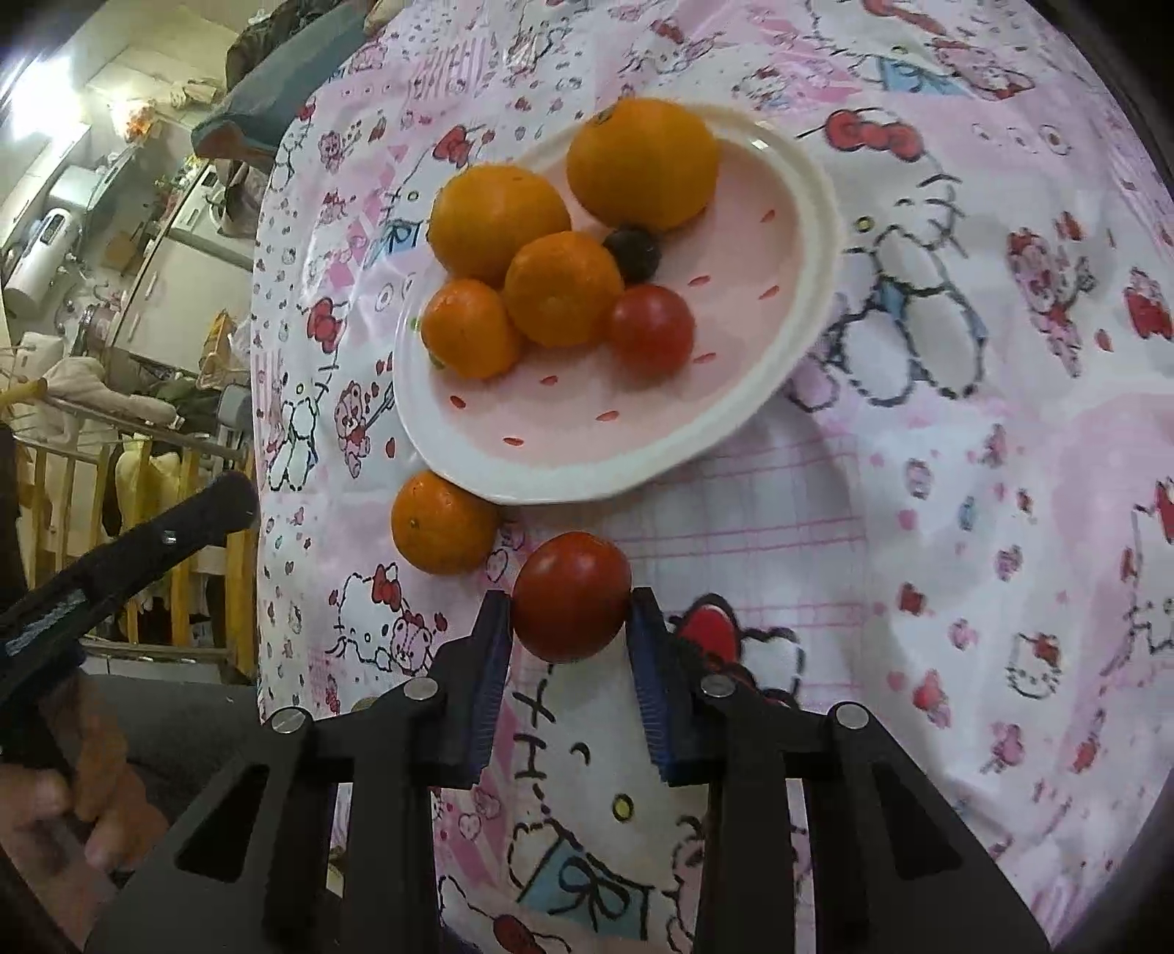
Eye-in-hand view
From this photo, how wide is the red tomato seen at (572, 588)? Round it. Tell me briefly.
3 cm wide.
